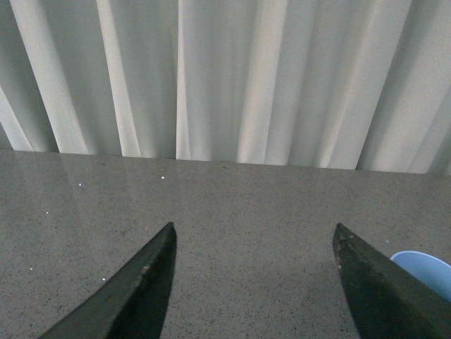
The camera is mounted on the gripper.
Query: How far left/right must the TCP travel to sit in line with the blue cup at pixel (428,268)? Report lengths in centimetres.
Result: right by 21.5
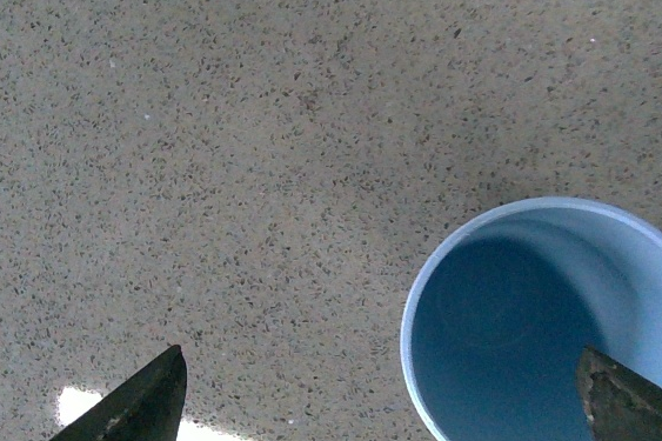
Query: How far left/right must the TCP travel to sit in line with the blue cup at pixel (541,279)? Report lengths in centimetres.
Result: right by 8.9
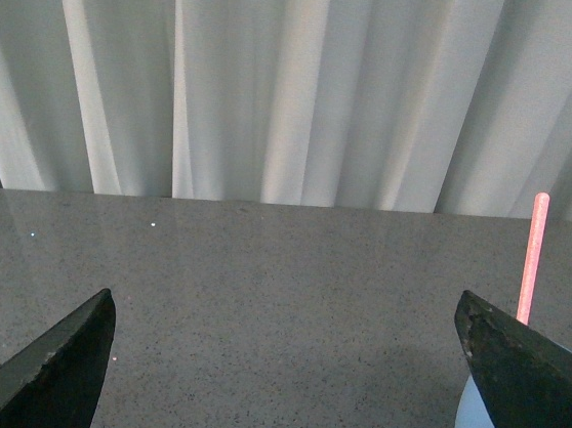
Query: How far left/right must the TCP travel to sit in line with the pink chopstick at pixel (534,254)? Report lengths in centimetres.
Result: right by 18.5
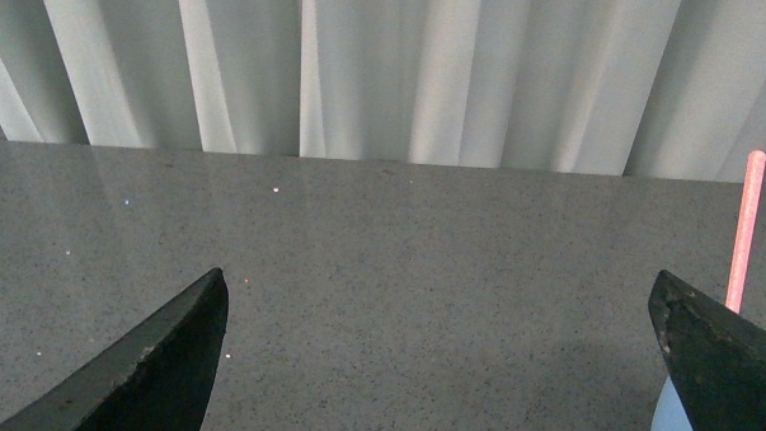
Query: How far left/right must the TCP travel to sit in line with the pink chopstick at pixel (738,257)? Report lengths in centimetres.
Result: right by 20.2
